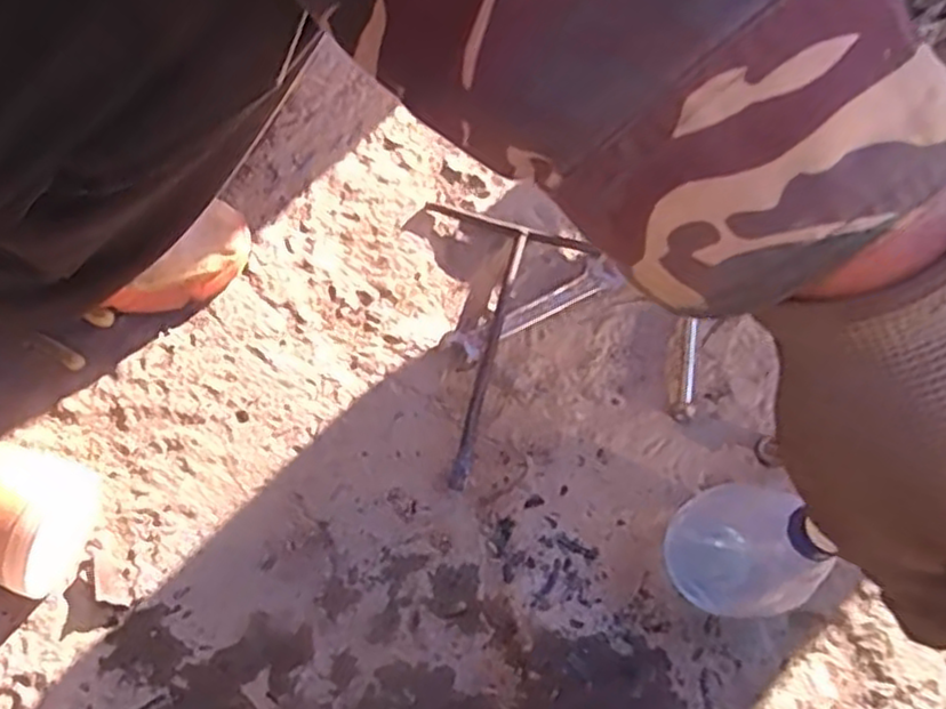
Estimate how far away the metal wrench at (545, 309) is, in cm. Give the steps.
Edge pixels: (460, 347), (614, 267)
Real size across the line of sight ~ 14.4 cm
Size in the image = sqrt((614 - 460)**2 + (347 - 267)**2) = 174 px
Focal length ~ 790 px
Depth = focal length * real size / size in the image = 790 * 14.4 / 174 = 65.4 cm
